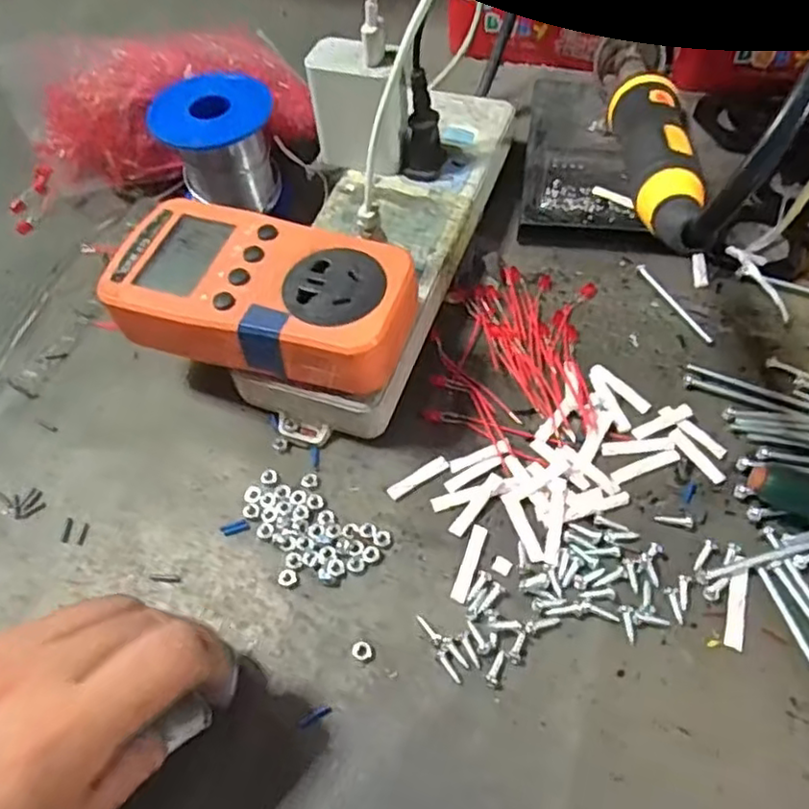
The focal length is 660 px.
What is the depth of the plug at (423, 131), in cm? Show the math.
Endpoints: (421, 67), (409, 178)
Actual size ≈ 5.7 cm
Size in pixels = √((421 - 409)² + (178 - 67)²) = 112 px
Depth = focal length × actual size / size in pixels = 660 × 5.7 / 112 = 33.6 cm
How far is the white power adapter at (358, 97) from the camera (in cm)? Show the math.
Endpoints: (356, 40), (356, 171)
Actual size ≈ 6.8 cm
Size in pixels = 171 - 40 = 131 px
Depth = focal length × actual size / size in pixels = 660 × 6.8 / 131 = 34.3 cm
